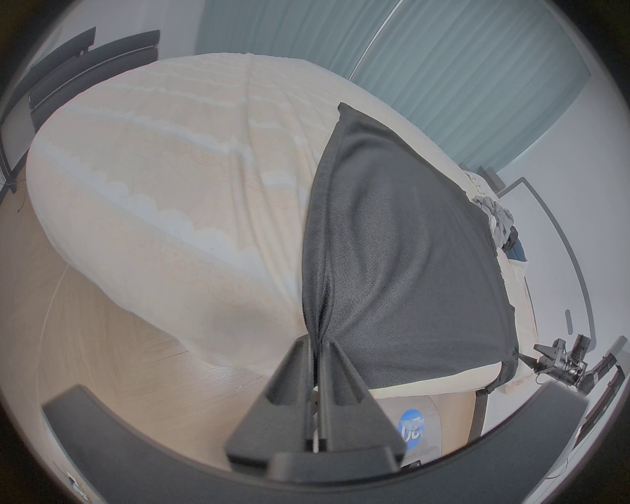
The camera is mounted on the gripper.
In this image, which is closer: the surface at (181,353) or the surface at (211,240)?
surface at (211,240)
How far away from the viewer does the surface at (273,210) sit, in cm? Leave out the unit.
11.4
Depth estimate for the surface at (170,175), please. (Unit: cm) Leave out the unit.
9.0
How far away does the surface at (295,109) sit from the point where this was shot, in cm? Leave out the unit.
20.4
